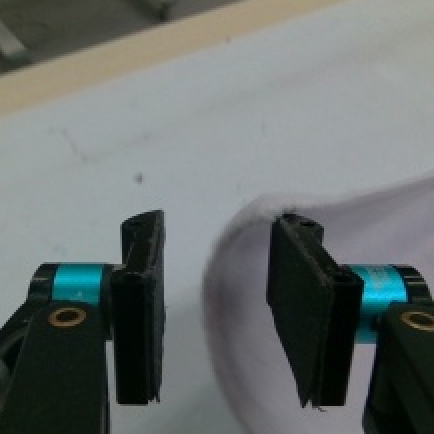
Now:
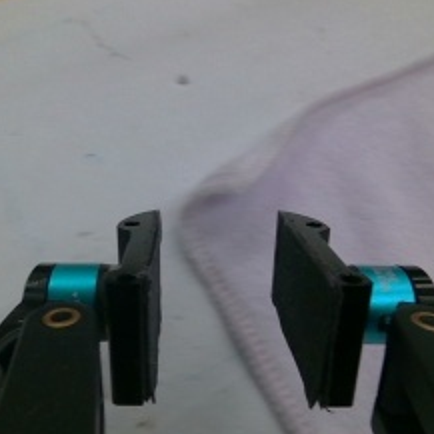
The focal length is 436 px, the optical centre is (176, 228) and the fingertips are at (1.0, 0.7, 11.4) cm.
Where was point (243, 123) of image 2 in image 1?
[188, 213]
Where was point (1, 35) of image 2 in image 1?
out of view
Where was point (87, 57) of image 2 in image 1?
[62, 162]
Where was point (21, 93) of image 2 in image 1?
[8, 195]
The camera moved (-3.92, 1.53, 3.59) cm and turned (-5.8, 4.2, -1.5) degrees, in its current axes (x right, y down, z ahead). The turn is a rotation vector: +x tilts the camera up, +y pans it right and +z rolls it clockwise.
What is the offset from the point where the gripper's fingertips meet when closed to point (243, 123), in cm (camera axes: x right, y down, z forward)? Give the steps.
Same point in image 1: (188, 213)
Lens distortion: small
Corrected for the turn = (188, 213) rotated by (5.8, -4.2, 1.5) degrees = (157, 168)
Shift in x = 157 - 243 = -86 px
Pixels from centre = 157 - 176 = -19 px
Depth = (focal length × move right - pixels from centre × move ahead) / shift = (436 × (-3.92) - (-19) × 3.59) / (-86) = (-1709.12 - (-68.21)) / (-86) = -1640.91 / (-86) = 19.1 cm
Right of the camera = (x - centre x) × depth / focal length = (243 - 176) × 19.1 / 436 = 2.9 cm
Down from the camera = (y - centre y) × depth / focal length = (123 - 228) × 19.1 / 436 = -4.6 cm
Offset = (right, down, depth) - fingertips = (2.9, -4.6, 19.1) - (1.0, 0.7, 11.4) = (1.9, -5.3, 7.7) cm
Between the fingers? no
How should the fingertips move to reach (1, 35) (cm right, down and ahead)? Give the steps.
Same point in image 1: out of view, so can't triangulate
Depth ≈ 20.5 cm
Right of the camera = (x - centre x) × depth / focal length = (1 - 176) × 20.5 / 436 = -8.2 cm
Down from the camera = (y - centre y) × depth / focal length = (35 - 228) × 20.5 / 436 = -9.1 cm
Offset = (right, down, depth) - fingertips = (-8.2, -9.1, 20.5) - (1.0, 0.7, 11.4) = (-9.2, -9.8, 9.1) cm
Between the fingers? no
